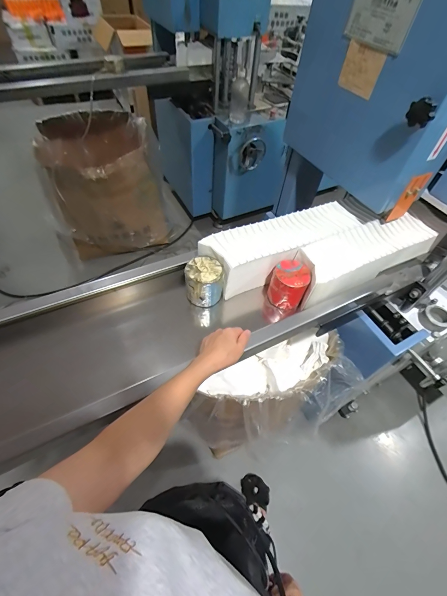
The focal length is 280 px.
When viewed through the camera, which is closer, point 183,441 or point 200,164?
point 183,441

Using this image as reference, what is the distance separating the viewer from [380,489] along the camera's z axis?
1.219m

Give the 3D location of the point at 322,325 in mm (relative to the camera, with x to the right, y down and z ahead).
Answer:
(244, 67, 700)

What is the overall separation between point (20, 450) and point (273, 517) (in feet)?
3.672

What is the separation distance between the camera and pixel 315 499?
3.979 feet

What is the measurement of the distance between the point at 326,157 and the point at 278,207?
0.781ft

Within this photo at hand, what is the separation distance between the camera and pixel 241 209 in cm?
210.9

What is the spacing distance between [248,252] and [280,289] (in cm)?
11.3

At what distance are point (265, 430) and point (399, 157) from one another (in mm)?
720

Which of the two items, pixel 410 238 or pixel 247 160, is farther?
pixel 247 160

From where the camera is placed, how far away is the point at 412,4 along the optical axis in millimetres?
484

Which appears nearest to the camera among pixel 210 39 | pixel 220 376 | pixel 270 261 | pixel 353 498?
pixel 270 261

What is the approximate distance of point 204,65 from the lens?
4.714ft

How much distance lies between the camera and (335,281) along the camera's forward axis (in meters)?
0.632

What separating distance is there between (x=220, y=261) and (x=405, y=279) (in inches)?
21.28

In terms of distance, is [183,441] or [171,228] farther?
[171,228]

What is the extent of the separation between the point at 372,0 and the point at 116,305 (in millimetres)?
823

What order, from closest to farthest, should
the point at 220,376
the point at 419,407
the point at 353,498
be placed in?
the point at 220,376 → the point at 353,498 → the point at 419,407

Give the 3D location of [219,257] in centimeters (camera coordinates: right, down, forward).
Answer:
(-1.0, -9.2, 64.9)

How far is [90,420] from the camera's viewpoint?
48.1 centimetres

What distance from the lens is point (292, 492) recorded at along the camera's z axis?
4.027 feet

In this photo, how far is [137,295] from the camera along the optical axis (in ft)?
2.429

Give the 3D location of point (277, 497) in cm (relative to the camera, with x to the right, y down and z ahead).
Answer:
(23.1, 85.6, 121.7)
